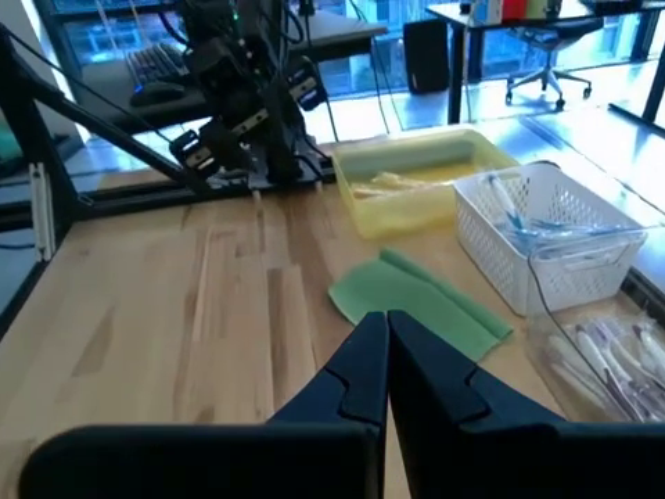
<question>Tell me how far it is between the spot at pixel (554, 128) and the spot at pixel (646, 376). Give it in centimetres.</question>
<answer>Close to 305cm.</answer>
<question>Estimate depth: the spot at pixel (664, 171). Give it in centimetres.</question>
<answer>Somewhere near 237cm.</answer>
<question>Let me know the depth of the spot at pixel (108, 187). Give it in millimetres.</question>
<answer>That's 819mm.</answer>
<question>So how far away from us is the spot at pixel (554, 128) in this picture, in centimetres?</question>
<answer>Maybe 300cm.</answer>
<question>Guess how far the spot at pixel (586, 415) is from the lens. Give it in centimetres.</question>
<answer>Estimated at 38cm.</answer>
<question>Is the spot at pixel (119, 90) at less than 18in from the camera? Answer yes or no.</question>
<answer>No</answer>
